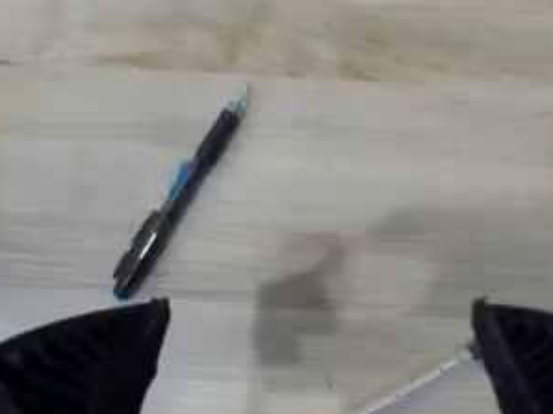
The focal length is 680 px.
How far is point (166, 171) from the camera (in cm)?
40.5
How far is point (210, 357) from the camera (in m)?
0.40
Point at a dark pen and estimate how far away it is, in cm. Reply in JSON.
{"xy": [160, 223], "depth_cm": 39.7}
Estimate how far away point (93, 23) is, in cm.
40.9
